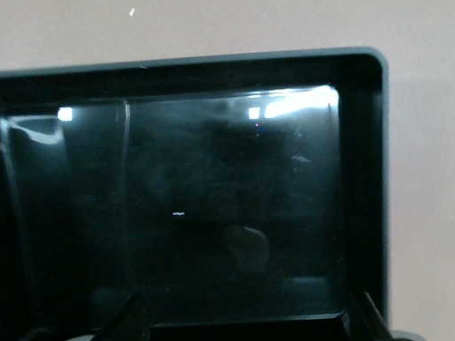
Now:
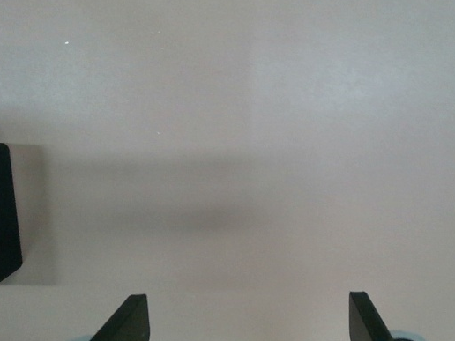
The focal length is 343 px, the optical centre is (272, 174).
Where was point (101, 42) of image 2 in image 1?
out of view
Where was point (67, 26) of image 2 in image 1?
out of view
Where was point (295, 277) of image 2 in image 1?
out of view
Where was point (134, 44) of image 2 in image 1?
out of view
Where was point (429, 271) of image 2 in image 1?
out of view
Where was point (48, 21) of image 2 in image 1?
out of view
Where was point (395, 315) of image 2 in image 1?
out of view
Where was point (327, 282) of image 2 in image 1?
out of view
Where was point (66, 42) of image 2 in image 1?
out of view
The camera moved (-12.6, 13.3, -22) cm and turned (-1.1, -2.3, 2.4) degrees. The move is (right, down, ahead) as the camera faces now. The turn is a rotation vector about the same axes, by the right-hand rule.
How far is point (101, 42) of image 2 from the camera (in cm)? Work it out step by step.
Same point in image 1: out of view, so can't triangulate
Estimated depth ≈ 53.4 cm
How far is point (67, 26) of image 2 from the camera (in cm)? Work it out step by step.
Same point in image 1: out of view, so can't triangulate
Estimated depth ≈ 53.2 cm
